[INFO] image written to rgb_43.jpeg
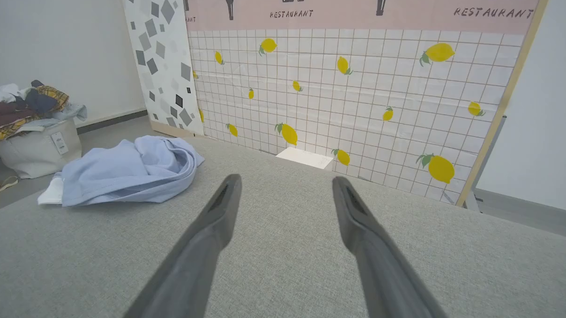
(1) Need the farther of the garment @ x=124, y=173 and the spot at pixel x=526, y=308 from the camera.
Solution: the garment @ x=124, y=173
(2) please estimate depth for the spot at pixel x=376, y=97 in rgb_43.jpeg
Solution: 30.7 in
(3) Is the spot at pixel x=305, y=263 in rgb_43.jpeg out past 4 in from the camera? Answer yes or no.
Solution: yes
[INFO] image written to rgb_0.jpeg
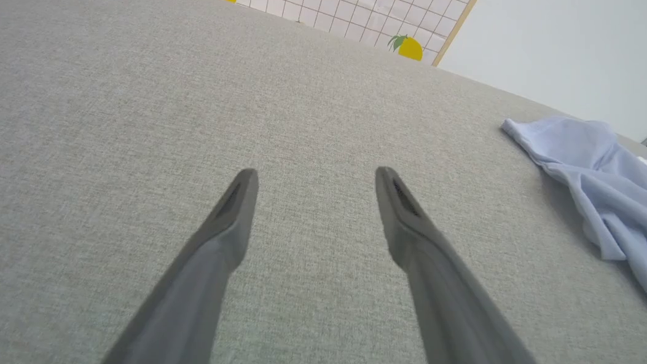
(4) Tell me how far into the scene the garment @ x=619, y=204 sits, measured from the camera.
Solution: 10.0 in
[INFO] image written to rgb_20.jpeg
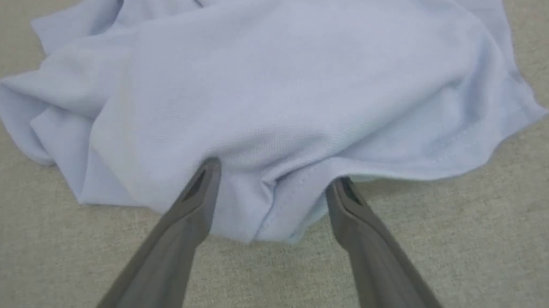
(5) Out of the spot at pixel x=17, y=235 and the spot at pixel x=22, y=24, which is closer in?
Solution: the spot at pixel x=17, y=235
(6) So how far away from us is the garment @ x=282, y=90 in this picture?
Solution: 4.7 in
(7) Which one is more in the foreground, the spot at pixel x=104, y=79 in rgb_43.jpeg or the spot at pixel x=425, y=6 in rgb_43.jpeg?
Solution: the spot at pixel x=425, y=6 in rgb_43.jpeg
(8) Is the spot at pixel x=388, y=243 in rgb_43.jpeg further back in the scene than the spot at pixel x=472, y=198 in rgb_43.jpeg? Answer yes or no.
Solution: no
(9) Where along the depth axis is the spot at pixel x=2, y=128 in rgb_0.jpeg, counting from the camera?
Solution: 6.1 in
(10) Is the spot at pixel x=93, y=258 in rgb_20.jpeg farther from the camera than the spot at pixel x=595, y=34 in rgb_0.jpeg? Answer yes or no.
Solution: no
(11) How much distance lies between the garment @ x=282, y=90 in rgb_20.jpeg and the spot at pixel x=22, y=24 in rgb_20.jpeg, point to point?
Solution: 11.6 in
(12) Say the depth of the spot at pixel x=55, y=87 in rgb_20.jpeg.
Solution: 6.3 in
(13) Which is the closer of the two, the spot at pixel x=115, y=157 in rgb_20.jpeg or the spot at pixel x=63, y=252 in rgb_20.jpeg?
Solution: the spot at pixel x=115, y=157 in rgb_20.jpeg
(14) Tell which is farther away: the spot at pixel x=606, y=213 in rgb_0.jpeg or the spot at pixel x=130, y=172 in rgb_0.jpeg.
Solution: the spot at pixel x=606, y=213 in rgb_0.jpeg
